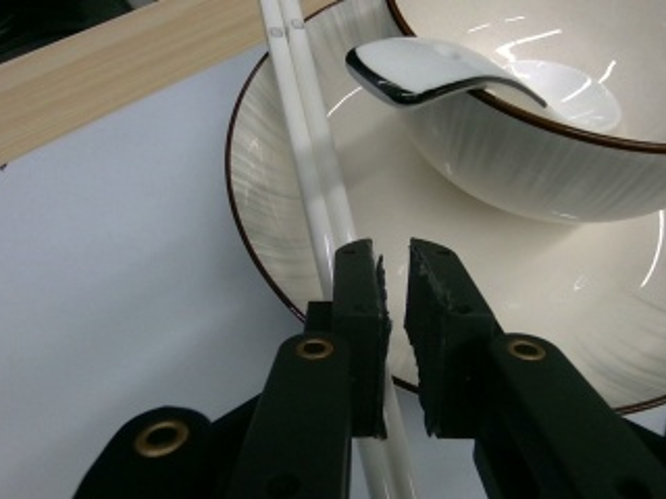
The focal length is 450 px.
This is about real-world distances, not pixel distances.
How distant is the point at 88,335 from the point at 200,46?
0.567 feet

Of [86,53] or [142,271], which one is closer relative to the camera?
[142,271]

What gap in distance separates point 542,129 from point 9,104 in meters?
0.256

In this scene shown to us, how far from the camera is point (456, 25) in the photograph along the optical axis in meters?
0.157

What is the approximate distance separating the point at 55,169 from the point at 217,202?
0.070 metres

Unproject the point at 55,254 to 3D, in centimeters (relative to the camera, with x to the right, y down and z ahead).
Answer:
(-10.1, 0.2, 16.8)

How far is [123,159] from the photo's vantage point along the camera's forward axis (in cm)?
18.8

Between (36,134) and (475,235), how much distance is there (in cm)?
21.2

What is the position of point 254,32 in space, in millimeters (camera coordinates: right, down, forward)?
(-44, -123, 258)

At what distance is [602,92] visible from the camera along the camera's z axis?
6.21 inches

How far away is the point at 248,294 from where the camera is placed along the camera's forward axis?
0.159 metres

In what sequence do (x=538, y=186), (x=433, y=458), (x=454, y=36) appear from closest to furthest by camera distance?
(x=538, y=186) < (x=433, y=458) < (x=454, y=36)

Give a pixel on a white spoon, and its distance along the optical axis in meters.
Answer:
[429,73], 0.079 meters

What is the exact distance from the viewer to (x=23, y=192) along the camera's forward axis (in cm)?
18.1

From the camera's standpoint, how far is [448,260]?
3.59 inches

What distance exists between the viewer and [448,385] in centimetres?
7.5

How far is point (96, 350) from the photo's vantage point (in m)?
0.151

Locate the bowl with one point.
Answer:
(585, 156)

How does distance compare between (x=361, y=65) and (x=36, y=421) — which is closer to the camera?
(x=361, y=65)
